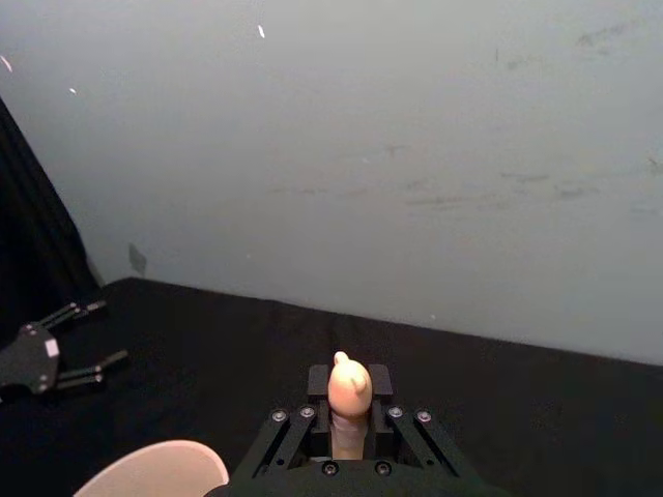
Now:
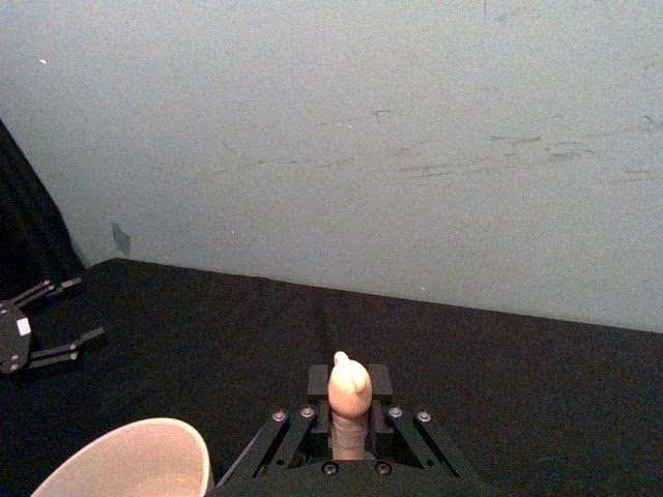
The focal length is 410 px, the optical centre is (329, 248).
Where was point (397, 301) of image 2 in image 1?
[409, 328]
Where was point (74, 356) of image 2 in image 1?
[99, 378]
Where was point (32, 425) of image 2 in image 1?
[54, 444]
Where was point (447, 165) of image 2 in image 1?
[458, 199]
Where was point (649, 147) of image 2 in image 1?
[654, 188]
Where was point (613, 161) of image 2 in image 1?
[620, 199]
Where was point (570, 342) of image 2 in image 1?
[580, 372]
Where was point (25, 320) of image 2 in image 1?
[53, 341]
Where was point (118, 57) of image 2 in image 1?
[143, 89]
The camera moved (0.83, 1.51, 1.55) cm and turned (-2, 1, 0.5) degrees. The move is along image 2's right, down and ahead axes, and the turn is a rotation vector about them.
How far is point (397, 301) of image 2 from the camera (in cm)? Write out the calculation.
In image 1: (409, 328)
Lens distortion: small
Corrected for the turn = (409, 328) rotated by (2, -1, -0.5) degrees = (402, 312)
Shift in y = 312 - 301 = 11 px
Pixels from centre = 312 - 248 = 64 px
Depth = (focal length * move down - pixels from centre * move ahead) / shift = (410 * 1.51 - 64 * 1.55) / 11 = (619.1 - 99.2) / 11 = 519.9 / 11 = 47.3 cm
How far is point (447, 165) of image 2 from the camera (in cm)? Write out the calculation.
In image 1: (458, 199)
Lens distortion: small
Corrected for the turn = (458, 199) rotated by (2, -1, -0.5) degrees = (450, 184)
Shift in y = 184 - 165 = 19 px
Pixels from centre = 184 - 248 = -64 px
Depth = (focal length * move down - pixels from centre * move ahead) / shift = (410 * 1.51 - (-64) * 1.55) / 19 = (619.1 - (-99.2)) / 19 = 718.3 / 19 = 37.8 cm
